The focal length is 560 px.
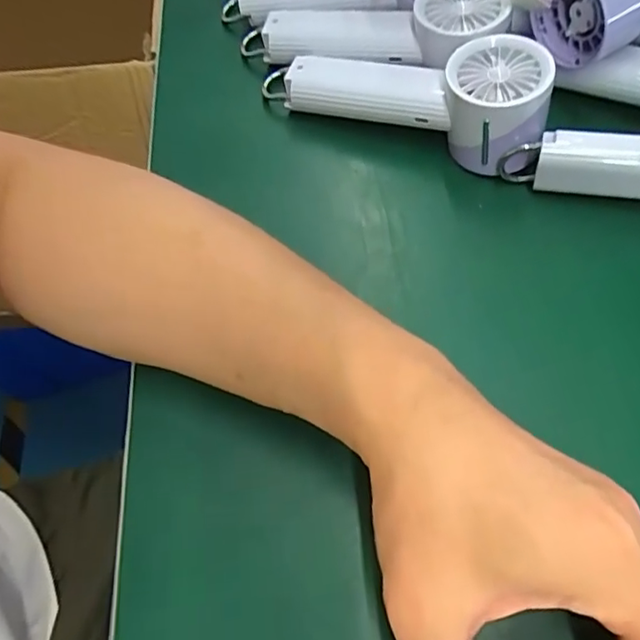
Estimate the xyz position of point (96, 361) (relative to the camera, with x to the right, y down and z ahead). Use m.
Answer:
(-0.417, 0.075, 1.113)

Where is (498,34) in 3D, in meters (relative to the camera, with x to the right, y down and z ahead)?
(0.109, -0.175, 0.321)

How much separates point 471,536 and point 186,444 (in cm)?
16.8

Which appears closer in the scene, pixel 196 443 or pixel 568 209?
pixel 196 443

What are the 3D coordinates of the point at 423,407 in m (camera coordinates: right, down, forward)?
(0.038, 0.032, 0.205)

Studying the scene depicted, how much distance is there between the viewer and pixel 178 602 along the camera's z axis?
279 mm

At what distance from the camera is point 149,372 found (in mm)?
306

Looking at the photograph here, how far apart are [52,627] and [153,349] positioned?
251 mm

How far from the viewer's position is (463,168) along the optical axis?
35.4 centimetres

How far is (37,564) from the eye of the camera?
1.415 feet

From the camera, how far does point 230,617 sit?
271 millimetres

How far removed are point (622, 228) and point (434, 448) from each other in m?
0.22

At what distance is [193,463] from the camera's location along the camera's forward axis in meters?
0.30

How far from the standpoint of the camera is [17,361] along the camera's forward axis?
109.0 centimetres

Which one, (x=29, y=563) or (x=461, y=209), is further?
(x=29, y=563)

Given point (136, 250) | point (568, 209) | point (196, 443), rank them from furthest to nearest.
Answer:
point (568, 209) → point (196, 443) → point (136, 250)

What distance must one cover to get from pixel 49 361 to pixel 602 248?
103.3 cm

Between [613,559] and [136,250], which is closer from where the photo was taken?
[613,559]

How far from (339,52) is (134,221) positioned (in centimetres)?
20.3

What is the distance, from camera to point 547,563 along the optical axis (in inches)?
6.73

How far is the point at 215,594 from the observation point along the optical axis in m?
0.28

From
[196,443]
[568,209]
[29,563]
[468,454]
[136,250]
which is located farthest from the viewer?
[29,563]

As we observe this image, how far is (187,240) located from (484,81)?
196 mm
